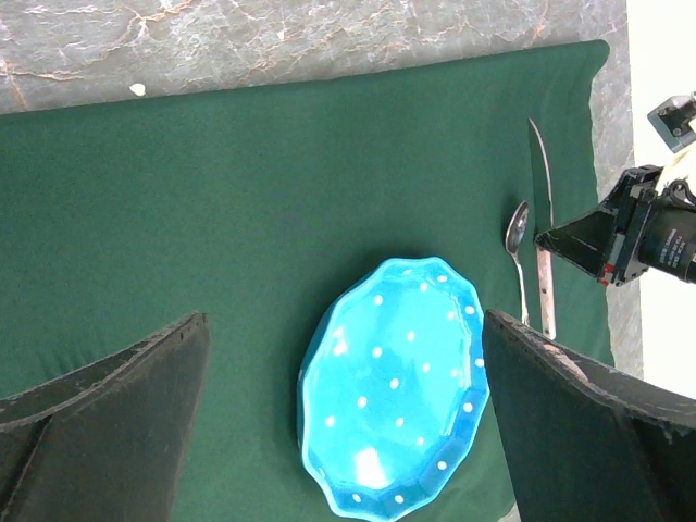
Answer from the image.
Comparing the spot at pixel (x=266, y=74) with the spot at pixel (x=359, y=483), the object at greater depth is the spot at pixel (x=359, y=483).
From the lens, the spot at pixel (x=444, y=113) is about 38 centimetres away.
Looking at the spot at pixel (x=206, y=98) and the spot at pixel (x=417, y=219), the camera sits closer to the spot at pixel (x=206, y=98).
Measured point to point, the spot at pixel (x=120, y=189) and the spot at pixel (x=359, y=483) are 26 centimetres apart.
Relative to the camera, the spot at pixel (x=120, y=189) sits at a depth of 23 centimetres.
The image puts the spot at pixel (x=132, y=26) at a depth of 24 centimetres.
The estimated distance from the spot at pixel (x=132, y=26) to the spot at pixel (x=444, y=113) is 23 centimetres.
